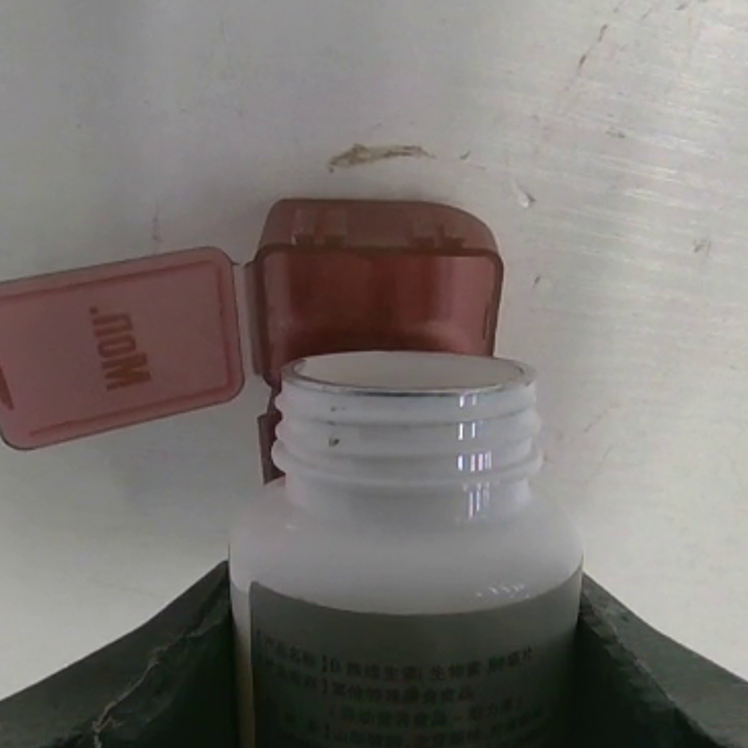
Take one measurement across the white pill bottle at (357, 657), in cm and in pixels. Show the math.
Actual span ≈ 4.5 cm
Opposite edges: (239, 657), (570, 657)
Span in pixels = 570 - 239 = 331 px
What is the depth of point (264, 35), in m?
0.120
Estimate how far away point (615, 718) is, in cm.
9.4
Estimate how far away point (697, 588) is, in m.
0.207
